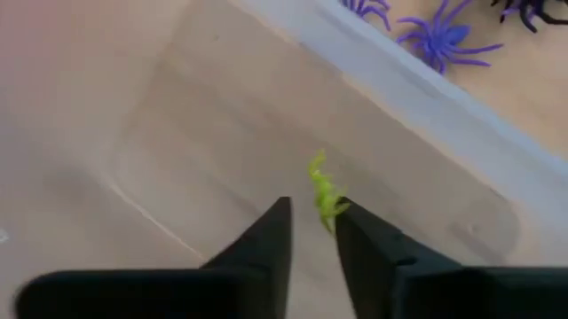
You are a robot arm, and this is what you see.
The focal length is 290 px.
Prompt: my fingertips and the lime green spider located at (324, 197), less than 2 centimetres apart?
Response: yes

